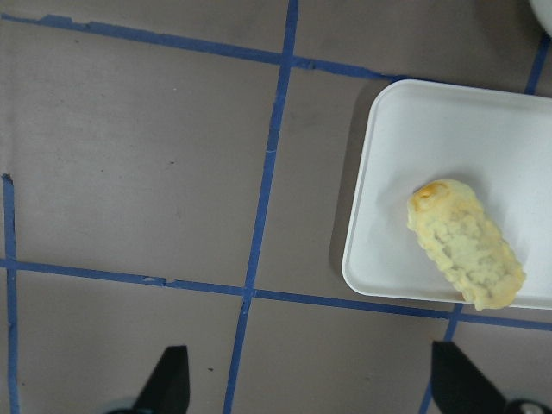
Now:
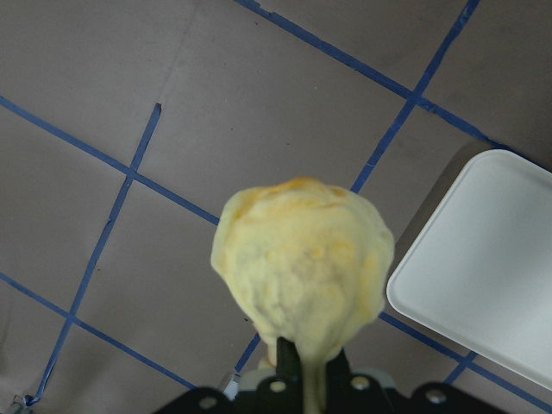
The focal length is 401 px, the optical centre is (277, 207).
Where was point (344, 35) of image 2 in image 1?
[181, 19]
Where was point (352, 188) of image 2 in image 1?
[262, 183]
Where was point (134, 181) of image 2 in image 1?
[18, 272]
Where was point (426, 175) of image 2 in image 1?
[334, 139]
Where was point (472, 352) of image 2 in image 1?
[457, 304]
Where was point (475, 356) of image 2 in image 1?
[462, 307]
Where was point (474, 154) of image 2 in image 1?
[375, 97]
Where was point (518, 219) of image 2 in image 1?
[448, 147]
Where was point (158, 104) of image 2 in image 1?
[6, 175]
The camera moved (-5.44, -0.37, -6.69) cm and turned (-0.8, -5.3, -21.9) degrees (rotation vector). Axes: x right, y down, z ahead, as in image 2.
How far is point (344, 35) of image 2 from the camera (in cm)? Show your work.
Same point in image 1: (181, 19)
Lens distortion: small
With the camera's turn undone = (181, 19) rotated by (0.8, 5.3, 21.9) degrees = (295, -1)
Shift in x = 295 - 344 = -49 px
Pixels from centre = 295 - 277 = 18 px
Depth = (focal length × move right - pixels from centre × move ahead) / shift = (401 × (-5.44) - 18 × (-6.69)) / (-49) = (-2181.44 - (-120.42)) / (-49) = -2061.02 / (-49) = 42.1 cm
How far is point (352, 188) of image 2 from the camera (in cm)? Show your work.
Same point in image 1: (262, 183)
Lens distortion: small
With the camera's turn undone = (262, 183) rotated by (0.8, 5.3, 21.9) degrees = (309, 181)
Shift in x = 309 - 352 = -43 px
Pixels from centre = 309 - 277 = 32 px
Depth = (focal length × move right - pixels from centre × move ahead) / shift = (401 × (-5.44) - 32 × (-6.69)) / (-43) = (-2181.44 - (-214.08)) / (-43) = -1967.36 / (-43) = 45.8 cm
